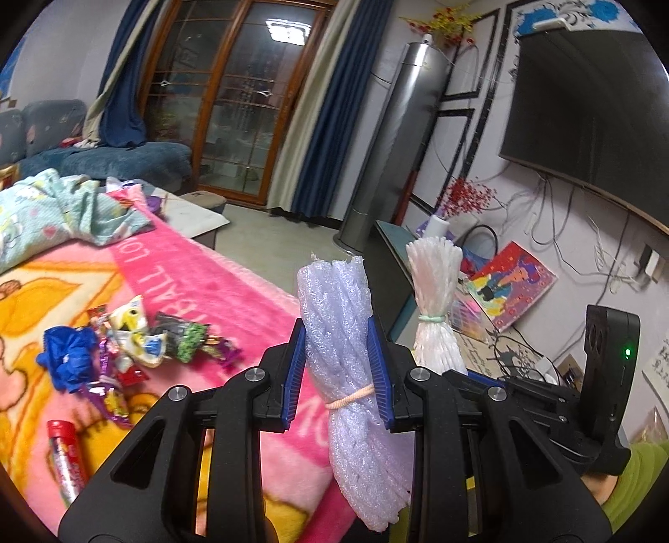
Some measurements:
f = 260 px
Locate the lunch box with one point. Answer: Not found.
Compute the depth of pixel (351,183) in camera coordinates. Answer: 219 centimeters.
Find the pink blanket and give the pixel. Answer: (209,275)
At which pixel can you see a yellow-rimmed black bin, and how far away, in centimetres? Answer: Yellow-rimmed black bin not found.
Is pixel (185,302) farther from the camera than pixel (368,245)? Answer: No.
